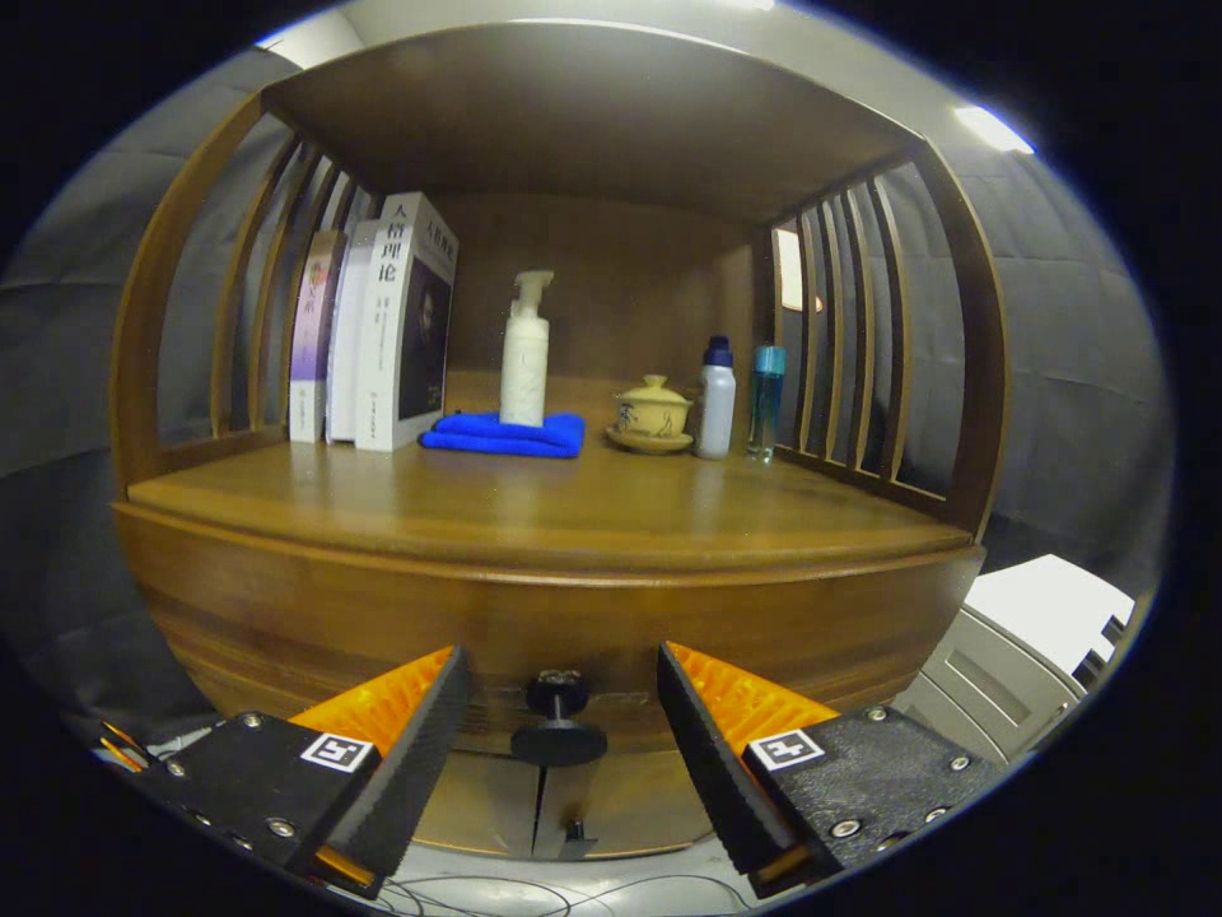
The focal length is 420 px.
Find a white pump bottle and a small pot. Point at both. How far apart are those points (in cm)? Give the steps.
White pump bottle: at (528, 329), depth ≈ 37.3 cm
Small pot: at (653, 409), depth ≈ 38.4 cm
Offset in the image plane ≈ 14.7 cm
Depth offset = 38.4 - 37.3 = 1.1 cm
Straight-line distance = sqrt(offset in the image plane^2 + depth offset^2) = sqrt(14.7^2 + 1.1^2) = 14.7 cm
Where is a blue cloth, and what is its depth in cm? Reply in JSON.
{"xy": [466, 431], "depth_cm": 35.5}
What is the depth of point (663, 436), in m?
0.395
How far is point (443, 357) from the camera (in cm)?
44.9
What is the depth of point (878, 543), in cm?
17.4
